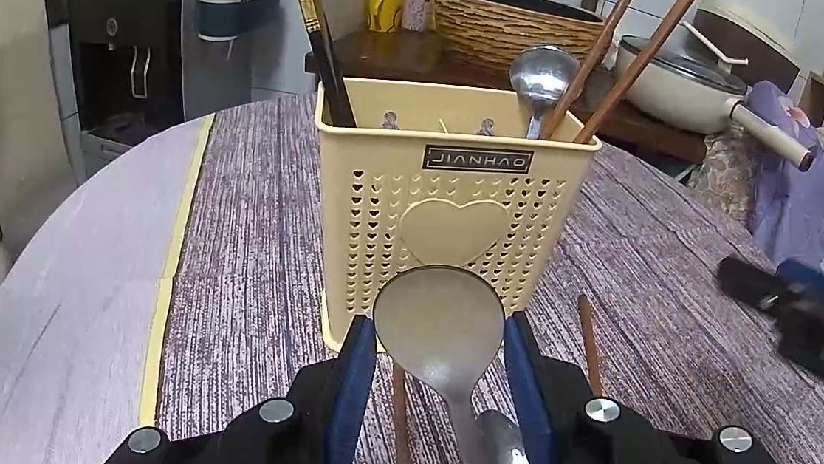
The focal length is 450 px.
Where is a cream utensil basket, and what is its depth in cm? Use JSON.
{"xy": [424, 192], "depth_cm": 21.4}
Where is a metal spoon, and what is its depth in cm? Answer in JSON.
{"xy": [543, 72], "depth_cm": 26.4}
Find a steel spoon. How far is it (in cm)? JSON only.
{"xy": [503, 436], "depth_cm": 21.9}
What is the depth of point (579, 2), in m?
1.069
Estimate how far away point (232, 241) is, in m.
0.340
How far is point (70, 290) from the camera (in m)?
0.254
